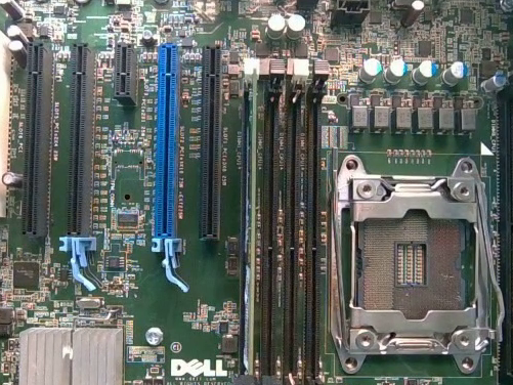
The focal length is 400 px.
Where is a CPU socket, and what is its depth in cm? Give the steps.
Location: (414, 281)
Opposite edges: (416, 176), (416, 354)
Size in pixels = 354 - 176 = 178 px
Physical size ≈ 8.4 cm
Distance = focal length × physical size / size in pixels = 400 × 8.4 / 178 = 18.9 cm
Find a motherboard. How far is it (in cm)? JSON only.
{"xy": [193, 190], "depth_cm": 19.3}
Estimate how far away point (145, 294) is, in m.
0.19
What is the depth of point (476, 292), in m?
0.19
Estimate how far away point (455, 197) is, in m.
0.19
